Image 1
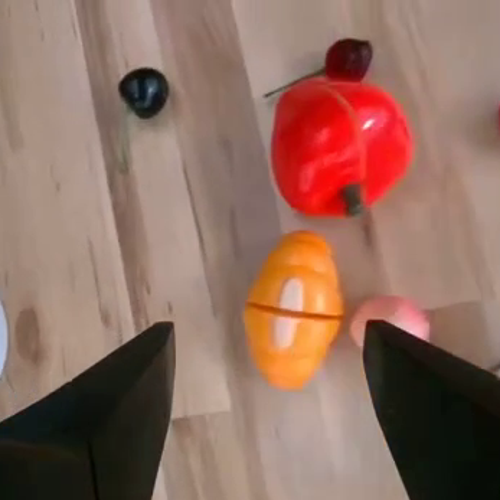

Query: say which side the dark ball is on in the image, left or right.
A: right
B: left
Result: B
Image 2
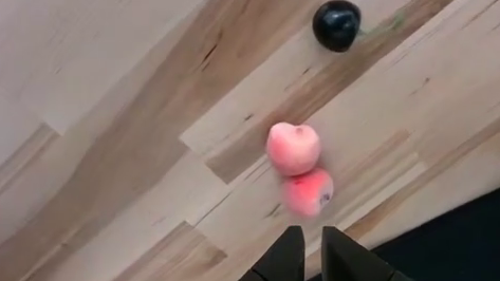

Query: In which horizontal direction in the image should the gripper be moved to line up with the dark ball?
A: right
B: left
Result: A
